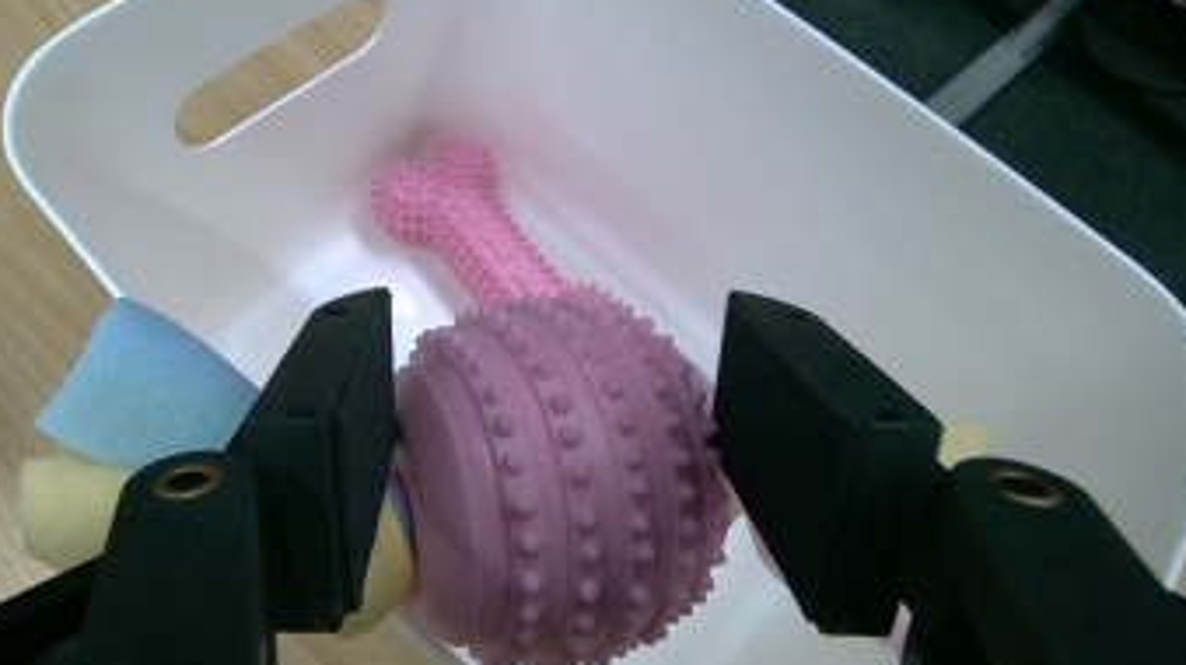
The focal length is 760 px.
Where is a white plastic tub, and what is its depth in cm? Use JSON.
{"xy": [981, 236], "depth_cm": 20.7}
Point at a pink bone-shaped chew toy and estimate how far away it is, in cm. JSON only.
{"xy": [463, 222], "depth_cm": 30.4}
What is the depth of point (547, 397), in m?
0.10
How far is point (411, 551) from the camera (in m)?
0.11
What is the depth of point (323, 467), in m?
0.07
